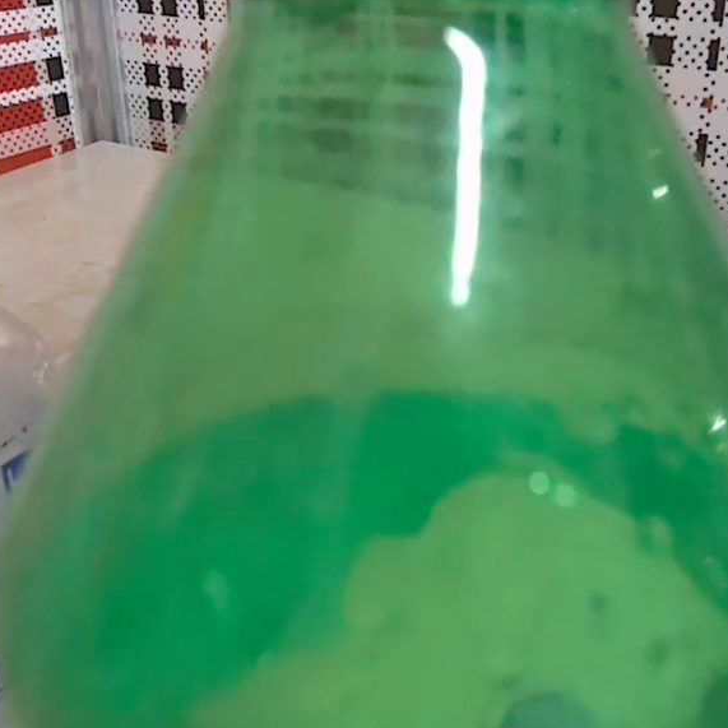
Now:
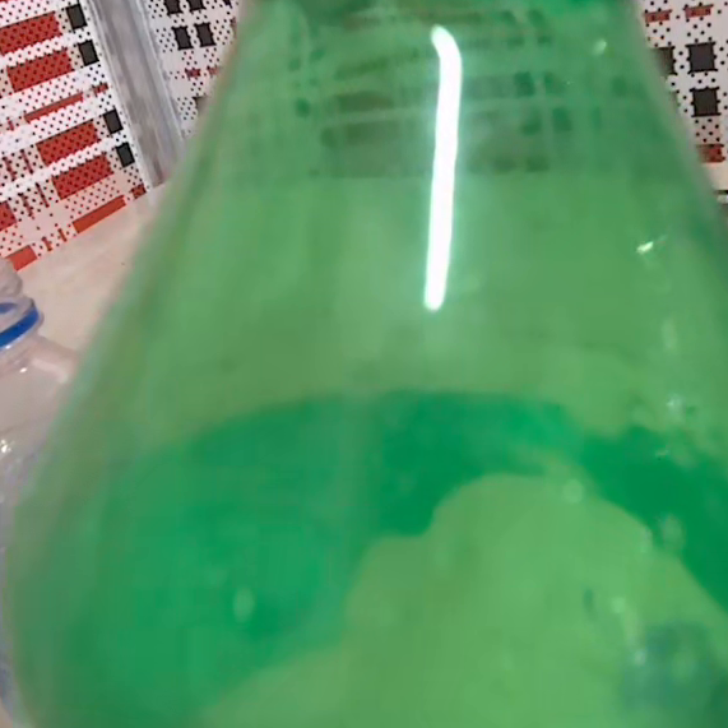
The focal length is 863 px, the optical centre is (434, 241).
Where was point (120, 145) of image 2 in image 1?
[57, 94]
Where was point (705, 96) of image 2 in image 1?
hidden
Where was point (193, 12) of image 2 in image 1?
out of view
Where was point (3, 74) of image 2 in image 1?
out of view
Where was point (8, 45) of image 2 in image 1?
out of view
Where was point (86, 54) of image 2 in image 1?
out of view
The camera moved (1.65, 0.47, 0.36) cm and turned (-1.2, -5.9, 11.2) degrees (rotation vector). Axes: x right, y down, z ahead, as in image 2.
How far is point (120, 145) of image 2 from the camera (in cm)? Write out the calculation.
Match in image 1: (57, 94)
Lens distortion: small, but non-square pixels can throw off triangulation
Depth ≈ 90.1 cm
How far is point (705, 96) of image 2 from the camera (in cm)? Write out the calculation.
Match in image 1: hidden, so can't triangulate
Depth ≈ 67.7 cm
